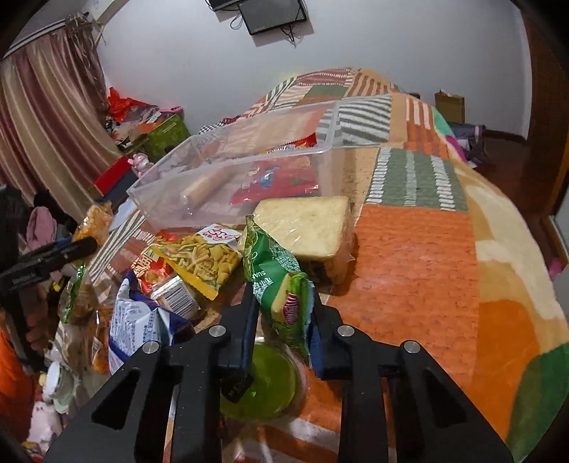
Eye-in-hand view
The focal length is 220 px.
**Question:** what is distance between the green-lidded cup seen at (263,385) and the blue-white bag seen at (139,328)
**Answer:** 3 inches

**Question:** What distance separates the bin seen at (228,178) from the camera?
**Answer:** 7 inches

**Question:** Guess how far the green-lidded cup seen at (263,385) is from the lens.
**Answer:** 3 inches

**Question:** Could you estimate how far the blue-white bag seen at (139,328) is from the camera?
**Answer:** 3 inches

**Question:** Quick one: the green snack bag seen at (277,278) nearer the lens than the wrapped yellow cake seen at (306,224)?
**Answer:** yes

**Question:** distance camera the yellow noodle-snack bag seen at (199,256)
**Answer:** 6 inches

